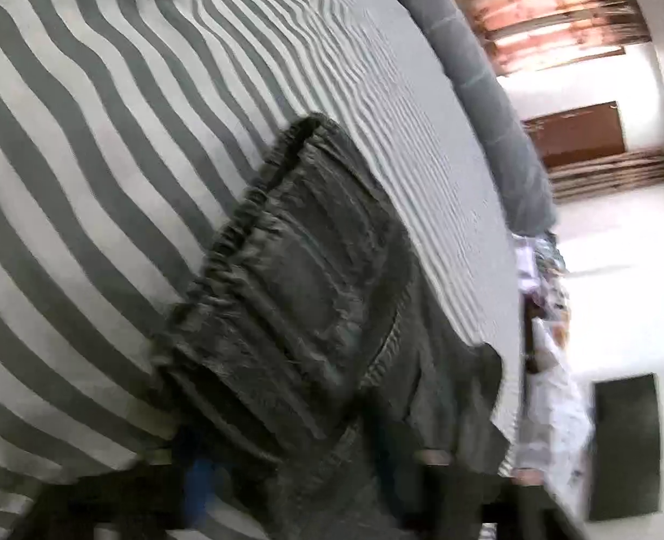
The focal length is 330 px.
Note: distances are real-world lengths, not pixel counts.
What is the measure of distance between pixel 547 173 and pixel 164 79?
4075mm

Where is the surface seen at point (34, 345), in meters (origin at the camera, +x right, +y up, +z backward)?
(-0.072, -0.017, -0.055)

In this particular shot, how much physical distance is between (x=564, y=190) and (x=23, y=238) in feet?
13.94

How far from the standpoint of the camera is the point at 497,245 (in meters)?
0.74

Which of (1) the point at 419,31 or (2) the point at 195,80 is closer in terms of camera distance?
(2) the point at 195,80

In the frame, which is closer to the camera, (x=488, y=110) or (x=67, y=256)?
(x=67, y=256)

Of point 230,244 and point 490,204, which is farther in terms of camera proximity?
point 490,204

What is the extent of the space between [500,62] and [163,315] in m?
3.77

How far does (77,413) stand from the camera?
0.06 m

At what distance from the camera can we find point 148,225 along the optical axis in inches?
3.45

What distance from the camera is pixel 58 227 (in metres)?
0.07

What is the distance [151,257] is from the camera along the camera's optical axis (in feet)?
0.29

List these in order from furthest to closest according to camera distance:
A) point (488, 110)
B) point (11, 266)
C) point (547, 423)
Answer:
point (547, 423), point (488, 110), point (11, 266)

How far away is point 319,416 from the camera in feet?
0.31

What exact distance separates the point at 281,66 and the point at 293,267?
0.420ft

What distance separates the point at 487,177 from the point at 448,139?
0.47 metres

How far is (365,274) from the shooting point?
11.9 cm

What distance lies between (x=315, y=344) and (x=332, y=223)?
0.04 meters

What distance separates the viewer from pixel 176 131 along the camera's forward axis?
100 millimetres

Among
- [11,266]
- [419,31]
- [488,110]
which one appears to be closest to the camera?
[11,266]

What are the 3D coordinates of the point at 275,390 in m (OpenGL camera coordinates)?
(-0.014, -0.031, -0.081)

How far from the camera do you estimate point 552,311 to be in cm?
193.5

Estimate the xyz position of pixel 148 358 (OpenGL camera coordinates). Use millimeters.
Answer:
(-51, -24, -80)
